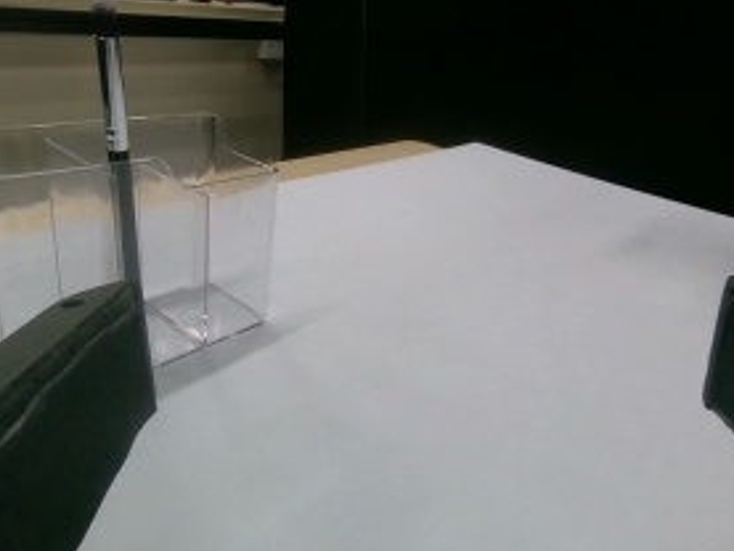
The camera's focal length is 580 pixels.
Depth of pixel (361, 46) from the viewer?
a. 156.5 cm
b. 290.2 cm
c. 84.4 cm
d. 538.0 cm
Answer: a
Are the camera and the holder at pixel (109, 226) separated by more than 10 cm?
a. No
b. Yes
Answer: b
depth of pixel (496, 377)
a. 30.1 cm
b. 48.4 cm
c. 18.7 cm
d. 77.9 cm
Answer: a
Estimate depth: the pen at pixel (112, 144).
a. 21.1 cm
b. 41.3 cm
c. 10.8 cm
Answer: a
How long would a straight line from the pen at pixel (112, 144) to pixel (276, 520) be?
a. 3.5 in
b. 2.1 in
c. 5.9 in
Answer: c
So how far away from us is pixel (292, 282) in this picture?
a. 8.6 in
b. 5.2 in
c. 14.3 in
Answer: c
